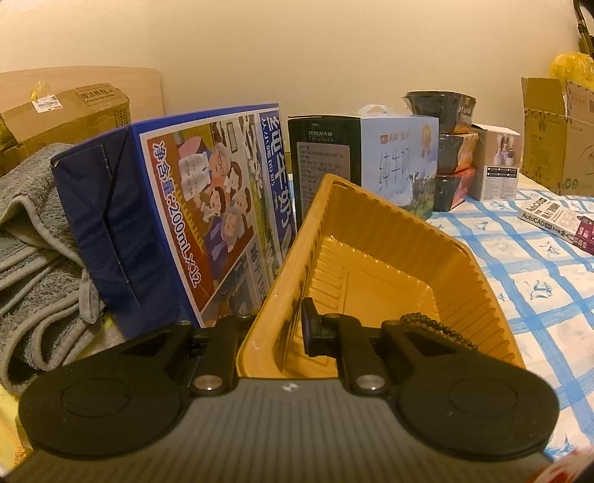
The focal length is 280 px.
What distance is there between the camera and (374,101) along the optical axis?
106.1 centimetres

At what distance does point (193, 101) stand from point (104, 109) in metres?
0.68

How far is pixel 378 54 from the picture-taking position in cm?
95.8

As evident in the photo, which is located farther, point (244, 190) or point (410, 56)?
point (410, 56)

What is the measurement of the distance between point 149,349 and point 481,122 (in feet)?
4.77

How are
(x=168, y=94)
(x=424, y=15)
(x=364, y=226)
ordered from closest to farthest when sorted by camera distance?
1. (x=364, y=226)
2. (x=424, y=15)
3. (x=168, y=94)

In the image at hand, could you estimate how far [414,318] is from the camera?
0.732ft

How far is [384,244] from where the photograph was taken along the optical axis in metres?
0.31

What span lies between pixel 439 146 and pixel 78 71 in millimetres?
1080

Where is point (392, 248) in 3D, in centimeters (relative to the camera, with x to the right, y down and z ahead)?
(12.4, 1.5, 31.1)

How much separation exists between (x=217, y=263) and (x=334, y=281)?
0.373 feet

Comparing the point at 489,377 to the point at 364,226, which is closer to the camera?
the point at 489,377

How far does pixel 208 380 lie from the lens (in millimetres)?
60

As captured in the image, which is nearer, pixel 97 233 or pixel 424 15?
pixel 97 233

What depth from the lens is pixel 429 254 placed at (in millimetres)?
305

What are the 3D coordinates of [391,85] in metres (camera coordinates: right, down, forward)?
(0.448, -0.648, 1.014)

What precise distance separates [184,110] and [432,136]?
114.6 cm

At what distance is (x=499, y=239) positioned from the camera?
399 millimetres

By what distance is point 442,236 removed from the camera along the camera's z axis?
0.969ft

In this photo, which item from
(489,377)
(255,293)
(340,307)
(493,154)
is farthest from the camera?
(493,154)

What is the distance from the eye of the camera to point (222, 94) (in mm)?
1124

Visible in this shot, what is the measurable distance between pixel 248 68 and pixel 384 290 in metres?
1.15

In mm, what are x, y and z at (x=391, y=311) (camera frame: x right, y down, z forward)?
(99, 73, 246)
